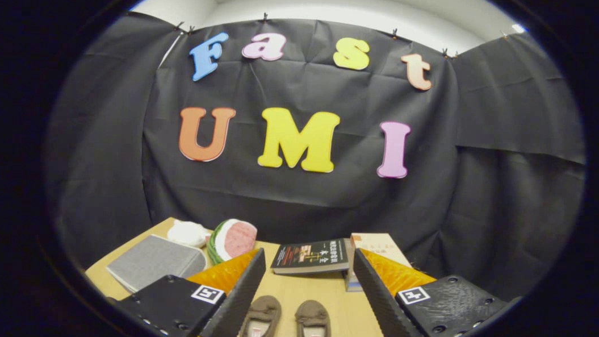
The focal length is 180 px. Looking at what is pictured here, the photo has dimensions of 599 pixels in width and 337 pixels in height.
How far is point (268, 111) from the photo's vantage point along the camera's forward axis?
0.833m

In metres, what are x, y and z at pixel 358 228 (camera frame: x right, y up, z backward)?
(0.294, -0.353, -0.851)

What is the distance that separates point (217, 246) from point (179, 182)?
0.604 metres

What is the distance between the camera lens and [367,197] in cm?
82.6

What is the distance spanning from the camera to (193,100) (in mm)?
837

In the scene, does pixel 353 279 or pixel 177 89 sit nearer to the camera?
pixel 353 279

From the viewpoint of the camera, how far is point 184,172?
873mm

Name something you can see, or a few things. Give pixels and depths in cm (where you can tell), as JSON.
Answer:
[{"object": "light book", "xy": [376, 245], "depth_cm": 53.8}, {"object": "grey fabric storage box", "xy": [154, 261]}, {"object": "dark book", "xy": [310, 257], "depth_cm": 55.1}, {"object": "watermelon-slice plush", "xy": [233, 240], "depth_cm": 55.0}, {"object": "wooden table", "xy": [340, 314]}]

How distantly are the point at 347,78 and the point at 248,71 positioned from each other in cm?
51.9

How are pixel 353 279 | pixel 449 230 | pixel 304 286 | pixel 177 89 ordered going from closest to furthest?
pixel 353 279 → pixel 304 286 → pixel 449 230 → pixel 177 89

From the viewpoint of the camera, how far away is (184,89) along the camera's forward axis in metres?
0.827

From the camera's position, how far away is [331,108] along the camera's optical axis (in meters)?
0.815

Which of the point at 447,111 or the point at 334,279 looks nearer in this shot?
the point at 334,279

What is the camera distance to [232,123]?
2.770 feet

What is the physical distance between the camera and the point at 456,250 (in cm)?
58.2

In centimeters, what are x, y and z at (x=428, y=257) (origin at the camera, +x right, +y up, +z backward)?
(77.2, -63.1, -77.6)

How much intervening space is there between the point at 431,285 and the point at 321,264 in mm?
520

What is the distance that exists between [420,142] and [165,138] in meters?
1.426
